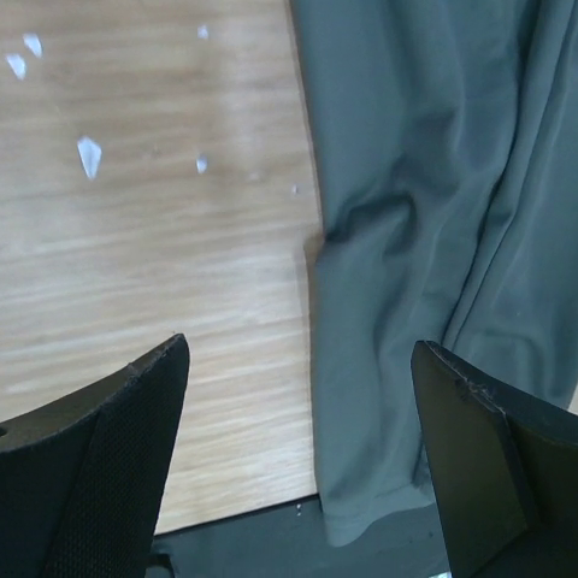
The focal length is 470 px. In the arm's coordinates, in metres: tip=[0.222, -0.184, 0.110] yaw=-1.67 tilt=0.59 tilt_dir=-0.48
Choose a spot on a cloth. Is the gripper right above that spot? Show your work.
Cloth: at (485, 131)
Spot straight below the gripper: (259, 266)
Error right in the picture: about 0.106 m
Error up in the picture: about 0.065 m
Picture right, in the arm's axes = (cos(yaw), sin(yaw)) = (cos(-1.67), sin(-1.67)) = (-0.099, -0.995)
Picture up, in the arm's axes = (-sin(yaw), cos(yaw)) = (0.995, -0.099)
Move = error right * picture right + error up * picture up = 0.106 * (-0.099, -0.995) + 0.065 * (0.995, -0.099) = (0.054, -0.112) m
New position = tip + move = (0.222, -0.184) + (0.054, -0.112) = (0.276, -0.296) m
Distance to move = sqrt(0.054^2 + (-0.112)^2) = 0.124 m
Lined up (within 0.02 m)? 0.124 >= 0.02, so no
